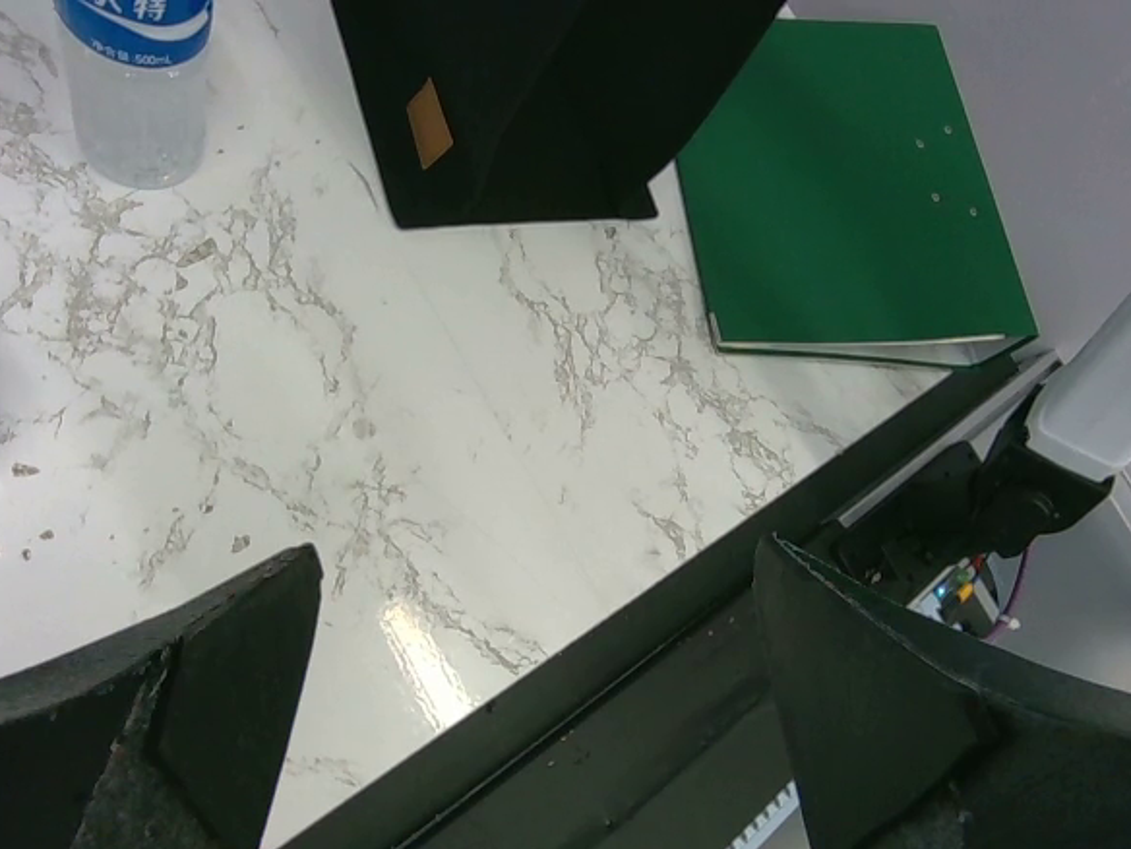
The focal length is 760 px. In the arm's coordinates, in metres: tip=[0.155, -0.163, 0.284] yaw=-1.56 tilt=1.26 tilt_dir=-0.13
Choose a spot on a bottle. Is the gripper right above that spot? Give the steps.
Bottle: at (136, 53)
Spot straight below the gripper: (321, 674)
Gap right in the image ≈ -0.121 m
Gap up in the image ≈ 0.256 m
Image right, in the arm's axes = (cos(yaw), sin(yaw)) = (cos(-1.56), sin(-1.56)) = (0.011, -1.000)
Image up, in the arm's axes = (-sin(yaw), cos(yaw)) = (1.000, 0.011)
Move = gap right · image right + gap up · image up = -0.121 · (0.011, -1.000) + 0.256 · (1.000, 0.011) = (0.255, 0.124) m
Goal = tip + move = (0.155, -0.163) + (0.255, 0.124) = (0.410, -0.039) m
Distance to move = √(0.255² + 0.124²) = 0.284 m
Lined up (within 0.02 m)? 0.284 ≥ 0.02, so no
